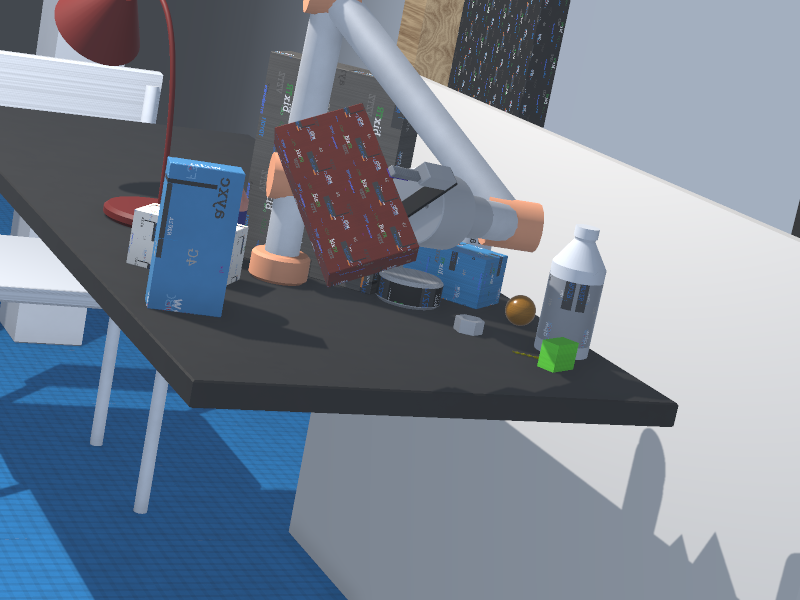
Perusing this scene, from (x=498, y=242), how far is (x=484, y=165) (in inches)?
3.71

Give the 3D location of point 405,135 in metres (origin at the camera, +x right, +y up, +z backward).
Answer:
(0.007, 0.210, -2.208)

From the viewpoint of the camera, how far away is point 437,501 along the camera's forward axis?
9.963 ft

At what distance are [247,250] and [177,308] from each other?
0.335 metres

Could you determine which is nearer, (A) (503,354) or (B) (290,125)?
(B) (290,125)

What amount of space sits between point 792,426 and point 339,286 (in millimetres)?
607

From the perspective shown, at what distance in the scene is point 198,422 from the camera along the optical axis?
4175mm

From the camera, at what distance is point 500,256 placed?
2302mm

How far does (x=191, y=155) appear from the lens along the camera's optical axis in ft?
9.747

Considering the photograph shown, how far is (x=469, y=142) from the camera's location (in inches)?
80.56

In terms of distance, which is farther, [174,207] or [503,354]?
[503,354]

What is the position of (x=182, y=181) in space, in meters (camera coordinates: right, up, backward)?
(-0.244, 0.133, -1.945)

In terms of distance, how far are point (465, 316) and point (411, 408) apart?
31.6cm

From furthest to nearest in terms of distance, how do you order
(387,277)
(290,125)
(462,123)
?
(462,123)
(387,277)
(290,125)

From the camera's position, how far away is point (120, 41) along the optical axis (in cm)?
251.0

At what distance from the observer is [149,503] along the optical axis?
3.616 m

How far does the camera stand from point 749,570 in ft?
7.412
